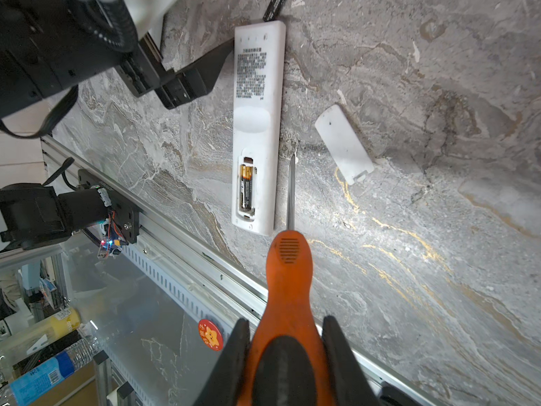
camera-nearest of the point at x=50, y=328 and the point at x=504, y=100 ... the point at x=504, y=100
range the point at x=504, y=169 to the point at x=95, y=51 ... 266 mm
the point at x=234, y=271 camera distance ... 309 mm
estimated depth of the point at x=450, y=17 ... 138 mm
camera-to-point at x=159, y=248 distance ... 399 mm
sensor-to-point at x=504, y=169 distance ... 141 mm
the point at x=95, y=51 z-depth ... 150 mm
